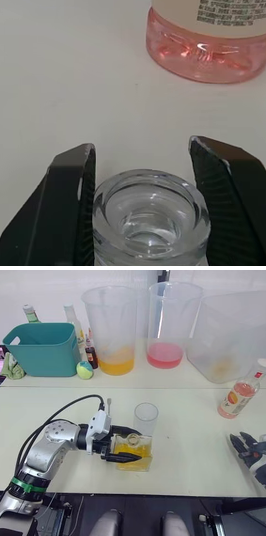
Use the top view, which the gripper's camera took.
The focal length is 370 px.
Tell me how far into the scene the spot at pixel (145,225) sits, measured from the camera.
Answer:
Approximately 3.4in.
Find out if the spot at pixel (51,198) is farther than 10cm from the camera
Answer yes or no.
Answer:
No.
